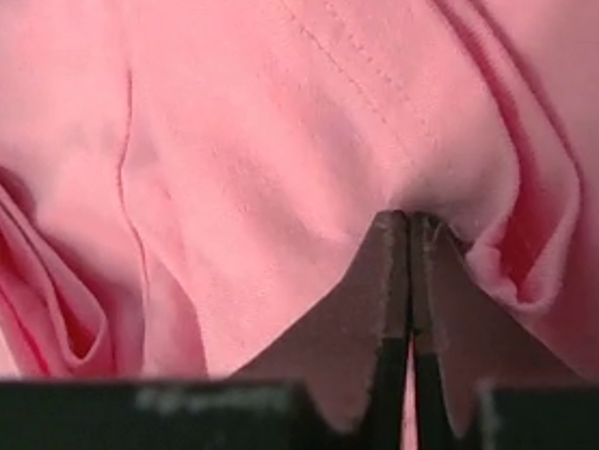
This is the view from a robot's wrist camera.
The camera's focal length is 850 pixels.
depth to the spot at (139,249) = 8.1 inches
nearest pick (the spot at (202,362), the spot at (524,87)) = The spot at (524,87)
distance from camera to the spot at (57,325) = 9.1 inches
deeper of the spot at (373,340) and the spot at (407,241) = The spot at (407,241)
line length the spot at (139,249) to the spot at (373,340) = 4.9 inches
point-to-point distance the spot at (383,117)–the spot at (202,362) = 3.6 inches
viewer distance to the spot at (383,117) = 5.3 inches
distance between the spot at (524,87) and the spot at (407,241) = 1.1 inches
